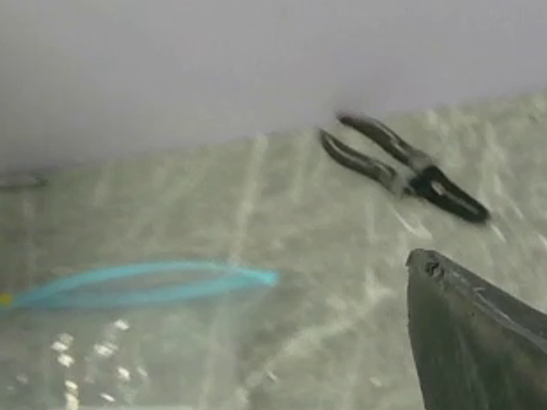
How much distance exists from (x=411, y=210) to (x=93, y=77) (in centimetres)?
30.5

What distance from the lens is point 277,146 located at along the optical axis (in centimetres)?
74.1

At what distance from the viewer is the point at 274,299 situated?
2.084 feet

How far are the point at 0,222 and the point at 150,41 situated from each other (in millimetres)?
231

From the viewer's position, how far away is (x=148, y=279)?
66.2 centimetres

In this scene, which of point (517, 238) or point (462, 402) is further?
point (517, 238)

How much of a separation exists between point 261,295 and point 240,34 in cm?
22.4

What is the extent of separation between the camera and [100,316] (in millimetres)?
643

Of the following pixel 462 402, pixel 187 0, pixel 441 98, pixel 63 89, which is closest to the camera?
pixel 462 402

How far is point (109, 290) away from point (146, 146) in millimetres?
163

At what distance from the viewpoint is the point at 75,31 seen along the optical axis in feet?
2.108

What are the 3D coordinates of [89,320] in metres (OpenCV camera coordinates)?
(-0.156, 0.097, 0.643)

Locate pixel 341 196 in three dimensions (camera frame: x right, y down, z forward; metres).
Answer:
(0.059, -0.009, 0.693)

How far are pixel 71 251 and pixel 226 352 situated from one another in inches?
7.20

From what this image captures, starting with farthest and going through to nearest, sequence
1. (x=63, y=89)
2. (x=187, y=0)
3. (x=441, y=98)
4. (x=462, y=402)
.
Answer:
(x=441, y=98) → (x=63, y=89) → (x=187, y=0) → (x=462, y=402)

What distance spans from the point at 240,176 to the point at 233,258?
0.300 feet

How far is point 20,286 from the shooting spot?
0.673 m

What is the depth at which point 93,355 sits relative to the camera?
2.037 ft

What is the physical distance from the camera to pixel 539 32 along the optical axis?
696 mm

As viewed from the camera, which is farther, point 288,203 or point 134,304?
point 288,203

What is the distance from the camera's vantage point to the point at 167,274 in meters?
0.663

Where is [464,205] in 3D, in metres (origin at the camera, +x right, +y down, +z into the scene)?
(0.158, -0.001, 0.663)

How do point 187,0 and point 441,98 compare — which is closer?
point 187,0
